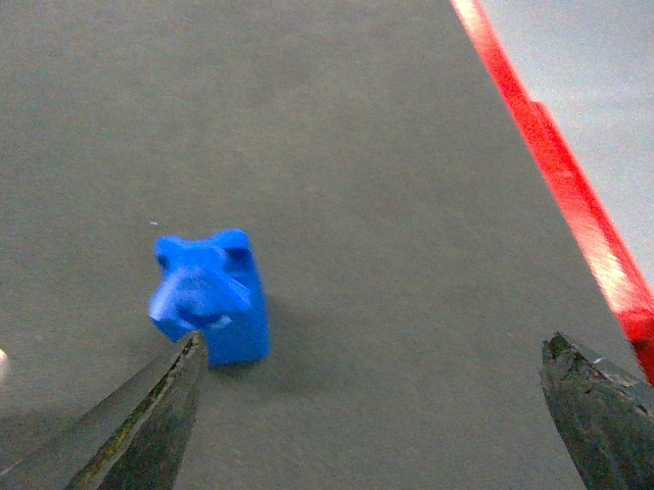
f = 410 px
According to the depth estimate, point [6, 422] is 22.8cm from the camera.
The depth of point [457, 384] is 25.1cm.
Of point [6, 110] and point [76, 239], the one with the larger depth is point [6, 110].
